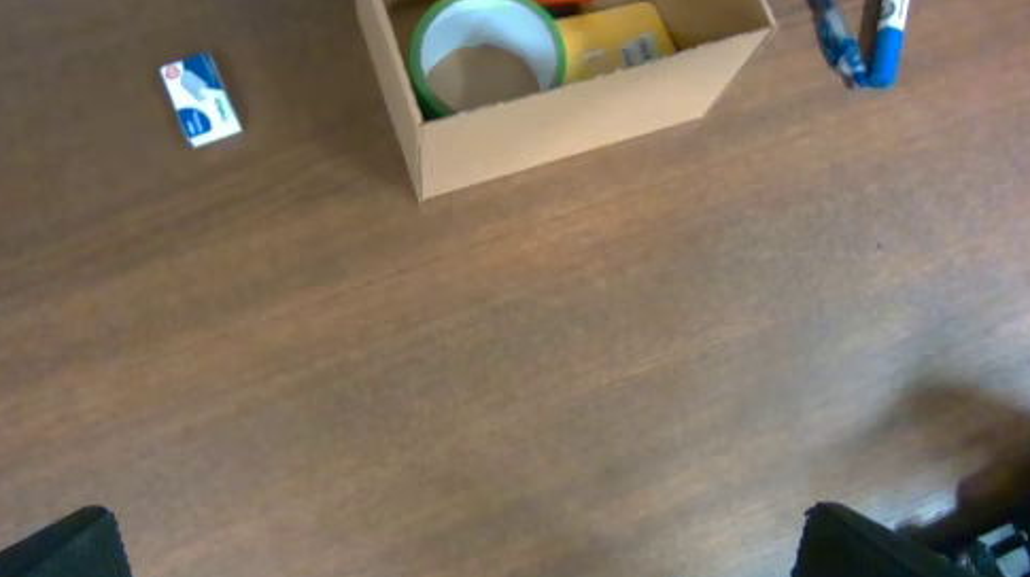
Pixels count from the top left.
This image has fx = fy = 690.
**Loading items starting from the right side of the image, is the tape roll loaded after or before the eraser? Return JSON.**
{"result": "before"}

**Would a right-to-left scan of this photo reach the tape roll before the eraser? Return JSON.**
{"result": "yes"}

